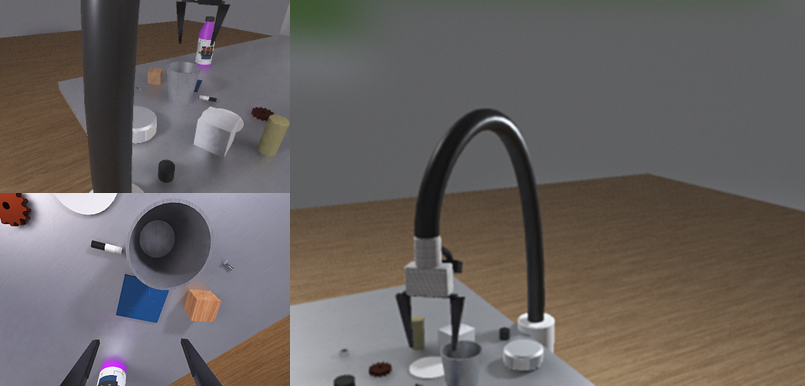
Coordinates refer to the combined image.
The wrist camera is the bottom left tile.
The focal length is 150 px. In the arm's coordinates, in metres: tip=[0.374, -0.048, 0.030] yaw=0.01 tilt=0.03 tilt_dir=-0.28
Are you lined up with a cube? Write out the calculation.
Cube: at (202, 305)
Going straight down, the gripper lands at: (138, 288)
Error right in the image: about 0.098 m
Error up in the image: about -0.017 m
Image right, in the arm's axes = (cos(yaw), sin(yaw)) = (cos(0.01), sin(0.01)) = (1.000, 0.010)
Image up, in the arm's axes = (-sin(yaw), cos(yaw)) = (-0.010, 1.000)
Move = error right * image right + error up * image up = 0.098 * (1.000, 0.010) + (-0.017) * (-0.010, 1.000) = (0.098, -0.016) m
New position = tip + move = (0.374, -0.048) + (0.098, -0.016) = (0.472, -0.064) m
Distance to move = sqrt(0.098^2 + (-0.016)^2) = 0.099 m
Lined up (within 0.02 m)? 0.099 >= 0.02, so no
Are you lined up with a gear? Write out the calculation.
Gear: at (2, 203)
Going straight down, the gripper lands at: (138, 288)
Error right in the image: about -0.166 m
Error up in the image: about 0.120 m
Image right, in the arm's axes = (cos(yaw), sin(yaw)) = (cos(0.01), sin(0.01)) = (1.000, 0.010)
Image up, in the arm's axes = (-sin(yaw), cos(yaw)) = (-0.010, 1.000)
Move = error right * image right + error up * image up = -0.166 * (1.000, 0.010) + 0.120 * (-0.010, 1.000) = (-0.167, 0.118) m
New position = tip + move = (0.374, -0.048) + (-0.167, 0.118) = (0.207, 0.070) m
Distance to move = sqrt((-0.167)^2 + 0.118^2) = 0.204 m
Lined up (within 0.02 m)? 0.204 >= 0.02, so no
